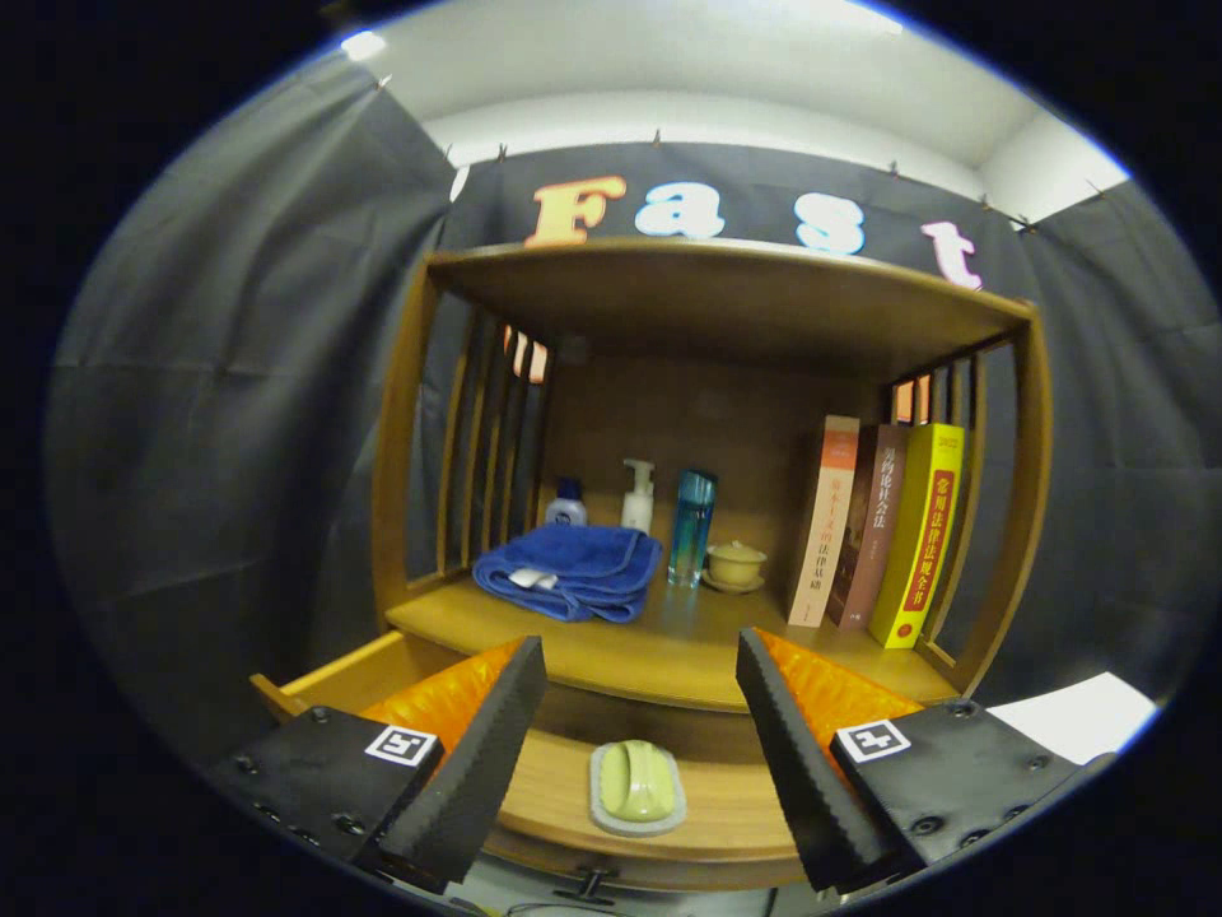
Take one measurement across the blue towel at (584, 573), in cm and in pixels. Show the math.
Physical span ≈ 20.3 cm
Endpoints: (473, 569), (652, 576)
Span in pixels = √((652 − 473)² + (576 − 569)²) = 179 px
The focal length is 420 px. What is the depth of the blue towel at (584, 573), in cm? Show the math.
Depth = focal length × physical span ÷ span in pixels = 420 × 20.3 ÷ 179 = 47.6 cm
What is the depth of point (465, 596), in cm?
43.0
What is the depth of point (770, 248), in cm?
28.9
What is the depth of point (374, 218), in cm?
80.2
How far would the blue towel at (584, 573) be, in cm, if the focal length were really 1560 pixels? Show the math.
Depth = focal length × physical span ÷ span in pixels = 1560 × 20.3 ÷ 179 = 176.9 cm
